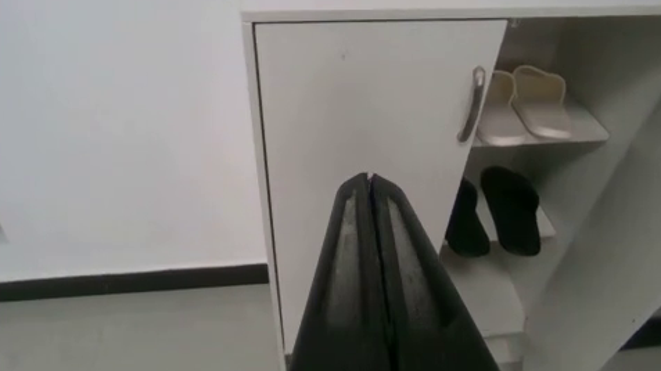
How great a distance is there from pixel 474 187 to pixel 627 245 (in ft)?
0.784

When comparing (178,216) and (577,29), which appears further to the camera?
(178,216)

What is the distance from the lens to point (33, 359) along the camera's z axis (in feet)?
2.837

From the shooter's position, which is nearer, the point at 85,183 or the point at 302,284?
the point at 302,284

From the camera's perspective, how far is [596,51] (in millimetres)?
619

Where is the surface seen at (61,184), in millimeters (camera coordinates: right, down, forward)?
(-456, -1, 768)

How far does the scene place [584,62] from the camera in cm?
64.7

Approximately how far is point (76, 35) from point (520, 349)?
2.951ft

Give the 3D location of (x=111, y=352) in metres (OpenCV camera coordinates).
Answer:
(-0.434, 0.331, 0.879)

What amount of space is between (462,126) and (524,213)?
13.45 inches

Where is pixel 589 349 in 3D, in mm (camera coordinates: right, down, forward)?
(404, 256, 685)

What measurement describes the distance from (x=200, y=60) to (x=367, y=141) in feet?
1.071

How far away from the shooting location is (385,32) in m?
0.385

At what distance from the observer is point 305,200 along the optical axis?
0.494 m

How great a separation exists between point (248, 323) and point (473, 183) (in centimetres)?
52.9

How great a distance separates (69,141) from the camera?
71.7 cm

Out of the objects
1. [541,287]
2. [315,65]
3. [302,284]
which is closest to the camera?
[315,65]

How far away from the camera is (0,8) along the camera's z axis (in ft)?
1.913

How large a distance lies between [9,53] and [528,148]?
2.652ft

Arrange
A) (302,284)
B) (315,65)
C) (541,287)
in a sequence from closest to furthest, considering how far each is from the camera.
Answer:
(315,65) → (302,284) → (541,287)

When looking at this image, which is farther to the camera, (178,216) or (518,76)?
(178,216)

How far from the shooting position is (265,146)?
0.434 m

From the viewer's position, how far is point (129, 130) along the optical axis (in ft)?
2.347
